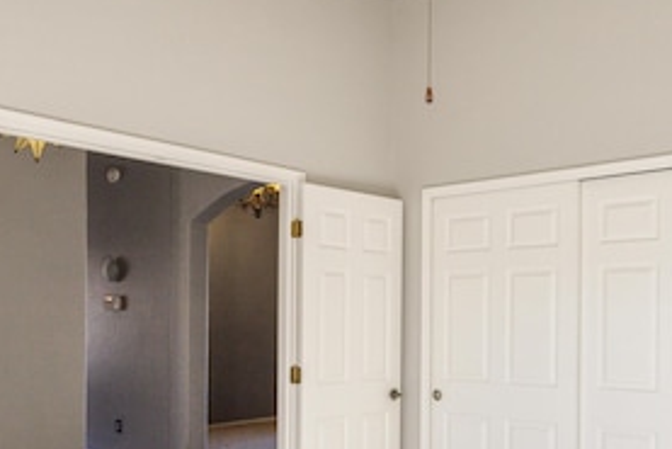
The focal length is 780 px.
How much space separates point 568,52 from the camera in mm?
4148

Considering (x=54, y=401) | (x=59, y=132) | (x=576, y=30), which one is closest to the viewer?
(x=59, y=132)

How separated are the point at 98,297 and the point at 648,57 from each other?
6.03 metres

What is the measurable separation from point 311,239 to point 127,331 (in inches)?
159

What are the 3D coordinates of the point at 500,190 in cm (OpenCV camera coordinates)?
(92, -18, 435)

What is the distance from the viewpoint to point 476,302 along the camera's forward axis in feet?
14.4

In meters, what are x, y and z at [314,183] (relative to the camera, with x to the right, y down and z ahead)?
(-0.11, -0.22, 4.46)

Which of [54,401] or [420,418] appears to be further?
[54,401]

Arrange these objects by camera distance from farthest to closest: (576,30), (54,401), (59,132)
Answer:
(54,401)
(576,30)
(59,132)

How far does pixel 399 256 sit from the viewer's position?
471cm

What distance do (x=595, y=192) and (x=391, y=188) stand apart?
133 cm

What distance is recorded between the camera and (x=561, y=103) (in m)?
4.15

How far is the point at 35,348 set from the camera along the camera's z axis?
5.85 m

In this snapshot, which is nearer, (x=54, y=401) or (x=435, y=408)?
(x=435, y=408)

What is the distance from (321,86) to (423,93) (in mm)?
636

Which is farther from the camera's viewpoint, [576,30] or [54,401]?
[54,401]

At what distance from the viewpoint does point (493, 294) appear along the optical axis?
14.2ft

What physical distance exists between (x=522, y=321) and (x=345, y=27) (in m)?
2.00

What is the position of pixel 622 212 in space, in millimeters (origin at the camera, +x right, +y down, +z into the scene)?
(1435, -54, 3860)

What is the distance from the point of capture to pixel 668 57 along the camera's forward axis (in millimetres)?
3759

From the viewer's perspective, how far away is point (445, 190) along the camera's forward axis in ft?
15.1

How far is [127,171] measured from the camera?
7903 mm

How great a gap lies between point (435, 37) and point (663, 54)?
1424mm
